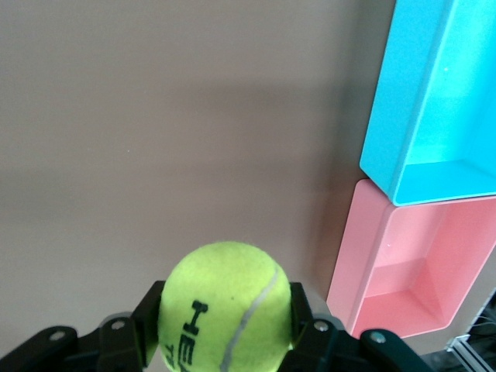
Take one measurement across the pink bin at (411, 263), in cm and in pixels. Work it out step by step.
Real span ~ 25.8 cm
Edge pixels: (338, 255), (477, 274)
Apparent span = sqrt((477 - 338)**2 + (274 - 255)**2) = 140 px
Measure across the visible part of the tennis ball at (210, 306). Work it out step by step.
Real span ~ 5.7 cm
Edge pixels: (160, 306), (290, 306)
Apparent span = 290 - 160 = 130 px
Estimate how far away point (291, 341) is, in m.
0.13
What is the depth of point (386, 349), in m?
0.10
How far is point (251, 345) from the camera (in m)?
0.12
